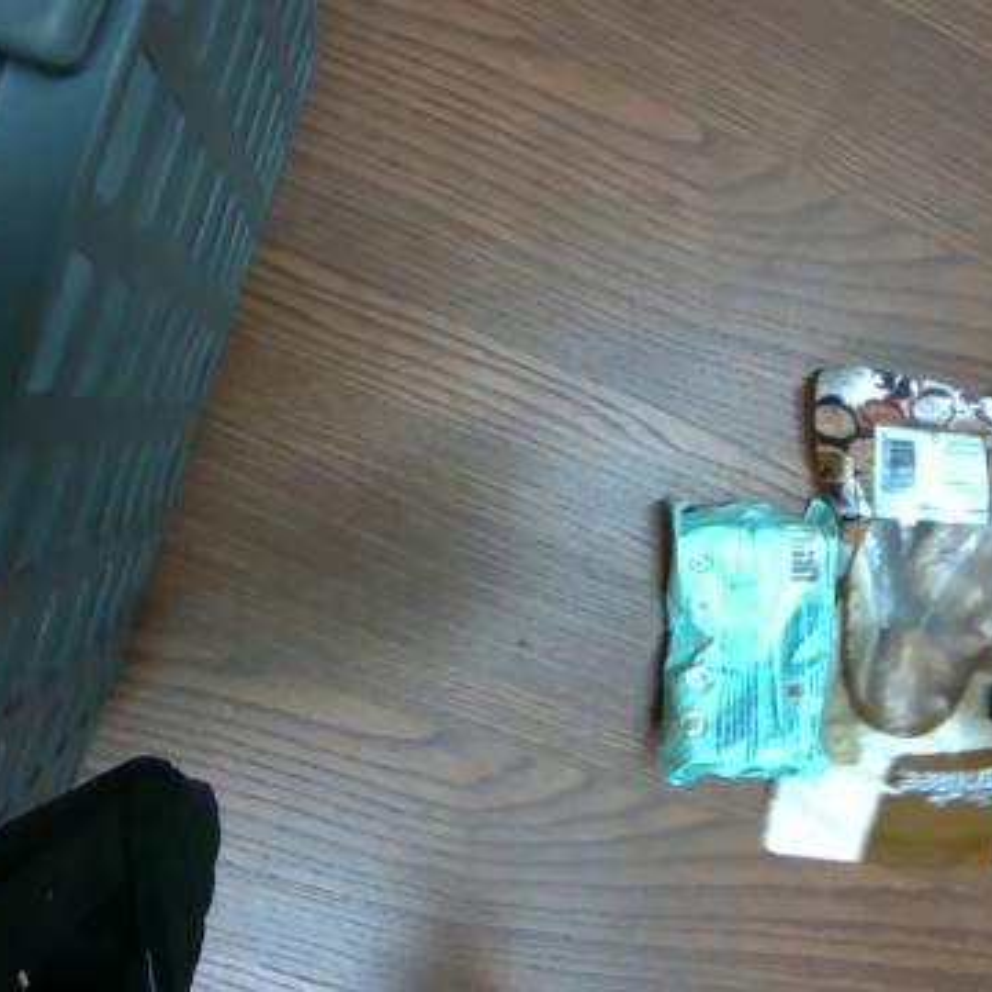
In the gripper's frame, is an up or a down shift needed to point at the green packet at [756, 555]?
down
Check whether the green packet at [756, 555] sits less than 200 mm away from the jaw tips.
no
